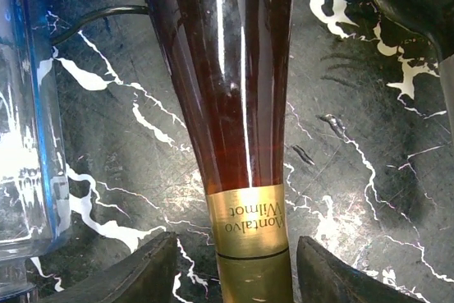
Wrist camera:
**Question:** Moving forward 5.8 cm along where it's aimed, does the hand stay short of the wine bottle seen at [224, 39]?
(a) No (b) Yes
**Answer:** a

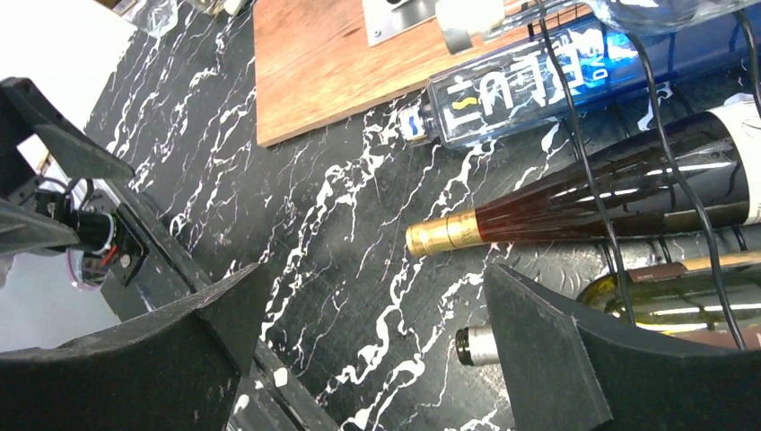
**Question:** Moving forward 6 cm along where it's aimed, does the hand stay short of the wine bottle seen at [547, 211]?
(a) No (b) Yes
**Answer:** b

